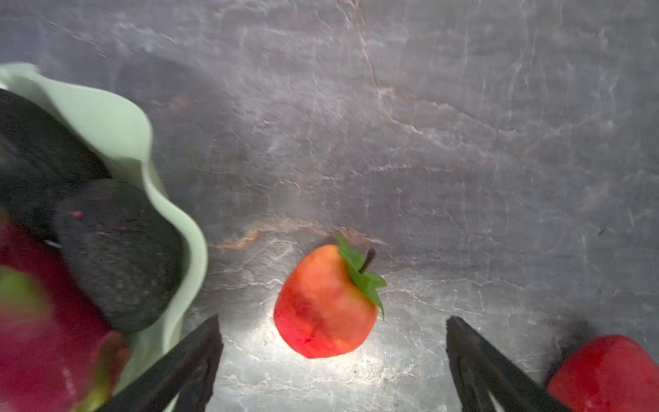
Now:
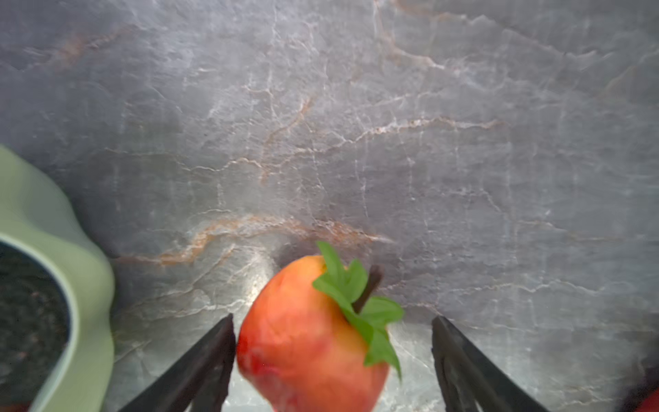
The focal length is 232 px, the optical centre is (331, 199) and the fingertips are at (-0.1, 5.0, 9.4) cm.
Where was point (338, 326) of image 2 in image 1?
[348, 283]
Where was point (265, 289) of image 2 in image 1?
[302, 262]
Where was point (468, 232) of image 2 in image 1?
[437, 241]
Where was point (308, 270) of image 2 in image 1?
[330, 251]
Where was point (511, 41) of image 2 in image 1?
[464, 120]
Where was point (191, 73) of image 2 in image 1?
[259, 124]
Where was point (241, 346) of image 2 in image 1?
[287, 295]
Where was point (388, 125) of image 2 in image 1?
[385, 166]
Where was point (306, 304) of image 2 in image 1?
[329, 269]
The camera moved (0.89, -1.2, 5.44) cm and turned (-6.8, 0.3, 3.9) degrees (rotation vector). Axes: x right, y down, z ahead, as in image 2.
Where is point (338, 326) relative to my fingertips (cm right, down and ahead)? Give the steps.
Same point in image 1: (348, 283)
Lens distortion: small
With the camera's turn undone = (348, 283) rotated by (6.8, -0.3, -3.9) degrees = (351, 252)
Disparity in y = 252 - 326 = -74 px
Pixels from centre = 252 - 199 = 53 px
Depth = (focal length * move down - pixels from centre * move ahead) / disparity = (232 * (-1.2) - 53 * 5.44) / (-74) = (-278.4 - 288.32) / (-74) = -566.72 / (-74) = 7.7 cm
Right of the camera ~ 0.2 cm
Down from the camera ~ 3.9 cm
From the fingertips = (right, down, depth) - fingertips = (0.2, 3.9, 7.7) - (-0.1, 5.0, 9.4) = (0.3, -1.1, -1.7) cm
Would the fingertips close on that exact spot? maybe
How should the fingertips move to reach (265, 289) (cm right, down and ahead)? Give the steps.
Same point in image 1: (302, 262)
Lens distortion: small
With the camera's turn undone = (302, 262) rotated by (6.8, -0.3, -3.9) degrees = (305, 235)
Disparity in y = 235 - 289 = -54 px
Pixels from centre = 235 - 199 = 36 px
Depth = (focal length * move down - pixels from centre * move ahead) / disparity = (232 * (-1.2) - 36 * 5.44) / (-54) = (-278.4 - 195.84) / (-54) = -474.24 / (-54) = 8.8 cm
Right of the camera ~ -2.5 cm
Down from the camera ~ 3.2 cm
From the fingertips = (right, down, depth) - fingertips = (-2.5, 3.2, 8.8) - (-0.1, 5.0, 9.4) = (-2.4, -1.8, -0.6) cm
Would the fingertips close on that exact spot? no
